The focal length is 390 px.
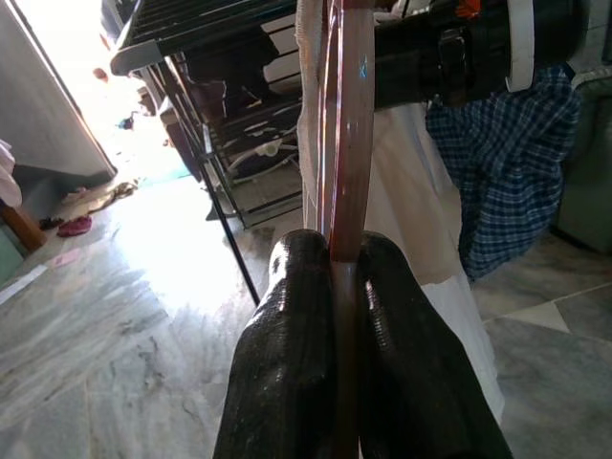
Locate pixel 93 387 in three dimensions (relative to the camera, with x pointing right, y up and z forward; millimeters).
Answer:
(-649, -477, 1166)

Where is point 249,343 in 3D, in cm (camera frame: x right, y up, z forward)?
(-1.0, -1.8, 6.2)

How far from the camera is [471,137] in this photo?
577 millimetres

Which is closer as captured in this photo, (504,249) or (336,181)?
(336,181)

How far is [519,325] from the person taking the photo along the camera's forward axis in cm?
99.8

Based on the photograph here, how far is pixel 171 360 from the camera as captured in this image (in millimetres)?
1175

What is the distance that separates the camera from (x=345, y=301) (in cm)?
7.4

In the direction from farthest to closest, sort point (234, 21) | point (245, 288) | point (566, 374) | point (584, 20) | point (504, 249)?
point (245, 288), point (566, 374), point (504, 249), point (234, 21), point (584, 20)

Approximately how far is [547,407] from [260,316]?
3.351 feet

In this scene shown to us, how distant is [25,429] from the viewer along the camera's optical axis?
110.0cm

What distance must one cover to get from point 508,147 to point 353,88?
0.534 m

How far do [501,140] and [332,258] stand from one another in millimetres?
541

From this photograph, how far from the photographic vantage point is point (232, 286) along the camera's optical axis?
1391mm

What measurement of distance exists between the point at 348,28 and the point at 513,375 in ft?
3.387

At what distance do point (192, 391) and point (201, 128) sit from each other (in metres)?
0.866

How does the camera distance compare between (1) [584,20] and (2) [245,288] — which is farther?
(2) [245,288]

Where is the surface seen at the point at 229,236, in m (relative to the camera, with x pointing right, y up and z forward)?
(-0.222, -0.021, 1.097)

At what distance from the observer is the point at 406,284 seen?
71 millimetres

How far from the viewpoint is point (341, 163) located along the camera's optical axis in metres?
0.075

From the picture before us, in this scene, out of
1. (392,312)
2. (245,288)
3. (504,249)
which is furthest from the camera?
(245,288)

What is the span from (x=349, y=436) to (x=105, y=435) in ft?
3.946

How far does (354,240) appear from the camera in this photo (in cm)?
7.8

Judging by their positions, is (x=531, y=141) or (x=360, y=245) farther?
(x=531, y=141)
